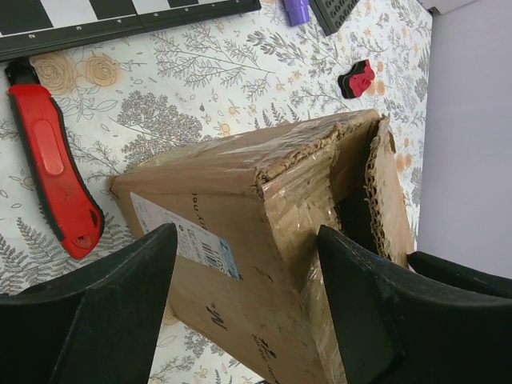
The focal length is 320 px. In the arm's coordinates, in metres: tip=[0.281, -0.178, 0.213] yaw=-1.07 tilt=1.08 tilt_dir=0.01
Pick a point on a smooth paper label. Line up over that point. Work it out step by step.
Smooth paper label: pixel (200, 246)
Spot straight below the gripper: (246, 232)
Offset right in the picture ≈ 0.003 m
Offset up in the picture ≈ -0.012 m
Picture right, in the arm's axes = (cos(yaw), sin(yaw)) = (cos(-1.07), sin(-1.07)) = (0.480, -0.877)
Picture up, in the arm's axes = (-sin(yaw), cos(yaw)) = (0.877, 0.480)
Move = offset right * picture right + offset up * picture up = 0.003 * (0.480, -0.877) + (-0.012) * (0.877, 0.480) = (-0.009, -0.008) m
New position = tip + move = (0.281, -0.178) + (-0.009, -0.008) = (0.272, -0.186) m
Distance to move = sqrt((-0.009)^2 + (-0.008)^2) = 0.012 m
Lined up before moving (within 0.02 m)? 0.012 < 0.02, so yes
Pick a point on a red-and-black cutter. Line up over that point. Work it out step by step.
Red-and-black cutter: pixel (75, 218)
Spot straight below the gripper: (246, 232)
Offset right in the picture ≈ -0.038 m
Offset up in the picture ≈ 0.000 m
Picture right, in the arm's axes = (cos(yaw), sin(yaw)) = (cos(-1.07), sin(-1.07)) = (0.480, -0.877)
Picture up, in the arm's axes = (-sin(yaw), cos(yaw)) = (0.877, 0.480)
Move = offset right * picture right + offset up * picture up = -0.038 * (0.480, -0.877) + 0.000 * (0.877, 0.480) = (-0.018, 0.033) m
New position = tip + move = (0.281, -0.178) + (-0.018, 0.033) = (0.263, -0.145) m
Distance to move = sqrt((-0.018)^2 + 0.033^2) = 0.038 m
Lined up before moving (within 0.02 m)? 0.038 >= 0.02, so no
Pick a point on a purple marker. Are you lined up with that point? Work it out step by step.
Purple marker: pixel (296, 14)
Spot straight below the gripper: (246, 232)
Offset right in the picture ≈ 0.217 m
Offset up in the picture ≈ 0.261 m
Picture right, in the arm's axes = (cos(yaw), sin(yaw)) = (cos(-1.07), sin(-1.07)) = (0.480, -0.877)
Picture up, in the arm's axes = (-sin(yaw), cos(yaw)) = (0.877, 0.480)
Move = offset right * picture right + offset up * picture up = 0.217 * (0.480, -0.877) + 0.261 * (0.877, 0.480) = (0.333, -0.065) m
New position = tip + move = (0.281, -0.178) + (0.333, -0.065) = (0.614, -0.243) m
Distance to move = sqrt(0.333^2 + (-0.065)^2) = 0.339 m
Lined up (within 0.02 m)? 0.339 >= 0.02, so no
